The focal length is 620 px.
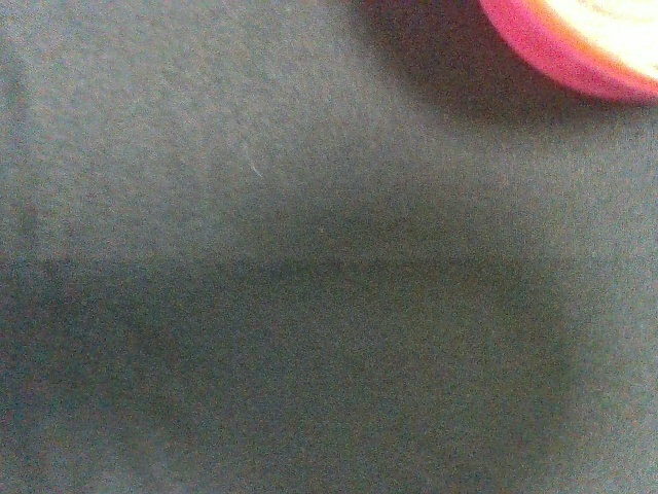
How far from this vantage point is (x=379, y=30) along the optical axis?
0.187m

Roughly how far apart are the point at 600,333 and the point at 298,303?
0.090m

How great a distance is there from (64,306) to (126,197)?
0.125 feet

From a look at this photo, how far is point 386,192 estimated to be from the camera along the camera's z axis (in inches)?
7.38

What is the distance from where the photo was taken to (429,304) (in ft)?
0.616

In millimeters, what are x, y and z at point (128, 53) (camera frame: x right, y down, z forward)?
(-60, -58, 188)

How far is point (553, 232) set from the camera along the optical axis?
0.187 metres

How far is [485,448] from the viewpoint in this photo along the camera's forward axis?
0.188 meters

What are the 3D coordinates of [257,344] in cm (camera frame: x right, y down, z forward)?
(-2.2, 2.9, 18.9)

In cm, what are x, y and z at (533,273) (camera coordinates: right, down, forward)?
(6.0, 0.8, 18.7)

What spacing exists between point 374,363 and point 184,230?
0.070 m

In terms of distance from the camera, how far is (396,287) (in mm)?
188

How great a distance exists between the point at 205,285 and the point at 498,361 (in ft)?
0.298

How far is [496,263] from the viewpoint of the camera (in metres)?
0.187

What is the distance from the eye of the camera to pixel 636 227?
0.186 m

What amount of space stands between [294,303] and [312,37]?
0.079 m

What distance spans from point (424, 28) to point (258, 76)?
0.051 metres

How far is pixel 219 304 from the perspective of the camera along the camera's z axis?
0.189m
